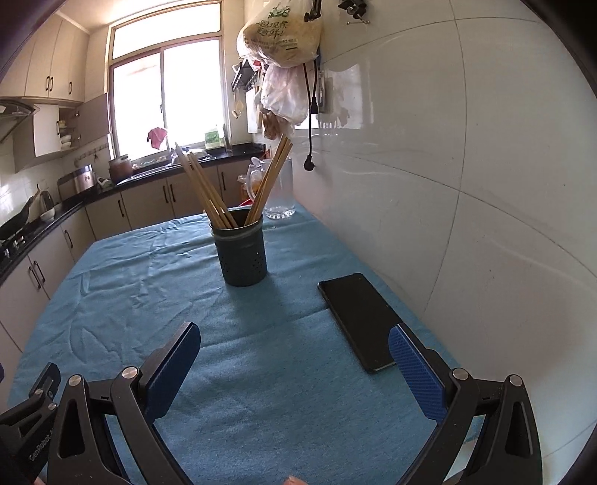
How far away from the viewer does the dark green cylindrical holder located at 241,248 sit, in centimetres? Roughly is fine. 32 centimeters.
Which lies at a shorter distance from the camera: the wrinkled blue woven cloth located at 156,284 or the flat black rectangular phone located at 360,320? The flat black rectangular phone.
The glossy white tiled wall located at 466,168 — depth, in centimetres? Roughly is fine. 25 centimeters.
